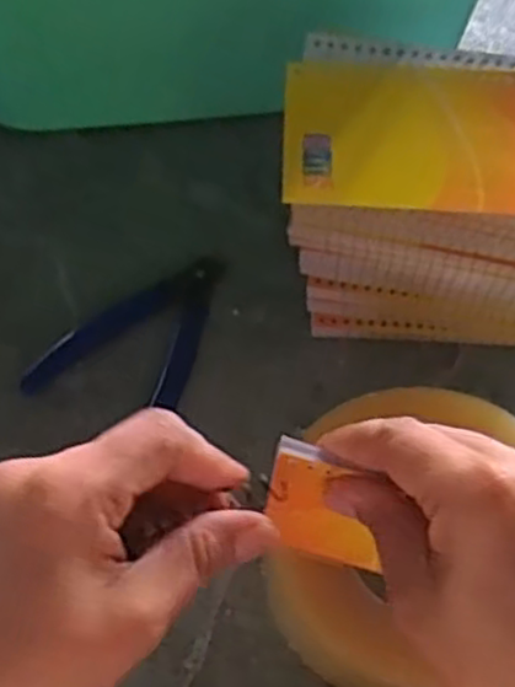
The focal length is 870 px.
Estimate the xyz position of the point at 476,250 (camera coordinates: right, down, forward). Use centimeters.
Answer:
(10.0, -4.2, 40.9)

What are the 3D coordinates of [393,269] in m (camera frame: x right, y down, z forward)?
(0.066, -0.035, 0.431)

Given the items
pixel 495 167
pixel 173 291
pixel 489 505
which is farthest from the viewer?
pixel 173 291

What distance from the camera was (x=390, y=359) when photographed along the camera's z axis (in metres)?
0.448

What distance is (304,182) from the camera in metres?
0.379

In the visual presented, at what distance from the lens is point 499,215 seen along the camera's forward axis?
385mm

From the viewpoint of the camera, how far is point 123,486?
237mm

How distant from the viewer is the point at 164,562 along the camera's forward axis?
0.251m

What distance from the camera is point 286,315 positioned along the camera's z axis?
1.500ft

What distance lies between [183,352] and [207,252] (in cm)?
6.4

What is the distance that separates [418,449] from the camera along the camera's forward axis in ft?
0.794

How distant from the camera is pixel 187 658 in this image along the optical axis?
1.210ft

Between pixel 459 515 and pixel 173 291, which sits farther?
pixel 173 291

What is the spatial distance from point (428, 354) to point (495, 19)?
9.85 inches

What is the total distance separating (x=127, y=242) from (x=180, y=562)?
25.7 centimetres

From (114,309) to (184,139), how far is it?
0.116 metres

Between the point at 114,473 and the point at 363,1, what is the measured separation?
0.315 m

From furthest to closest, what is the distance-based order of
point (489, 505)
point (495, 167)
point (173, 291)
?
1. point (173, 291)
2. point (495, 167)
3. point (489, 505)

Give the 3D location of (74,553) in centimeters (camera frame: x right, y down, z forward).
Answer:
(-4.9, 5.6, 22.7)

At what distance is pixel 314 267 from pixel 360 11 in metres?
0.131

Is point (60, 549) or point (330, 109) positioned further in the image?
point (330, 109)

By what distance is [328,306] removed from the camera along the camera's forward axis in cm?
45.2

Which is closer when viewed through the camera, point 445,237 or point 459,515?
point 459,515
